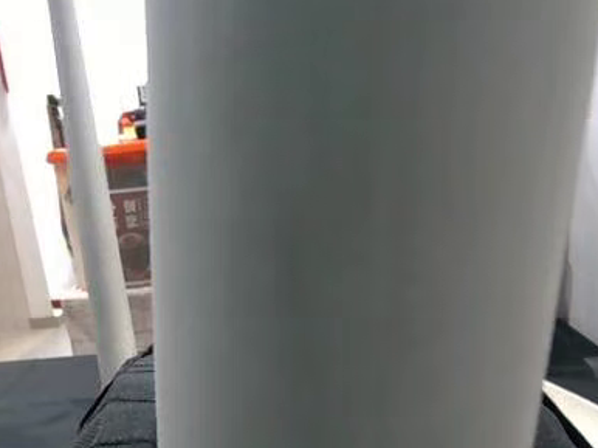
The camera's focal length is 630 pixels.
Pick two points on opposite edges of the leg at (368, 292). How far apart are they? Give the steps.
True size ≈ 3.9 cm
Opposite edges: (157, 292), (556, 292)
Apparent size = 556 - 157 = 399 px
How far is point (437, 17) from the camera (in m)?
0.048
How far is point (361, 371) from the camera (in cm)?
5.5
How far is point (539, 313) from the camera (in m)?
0.060
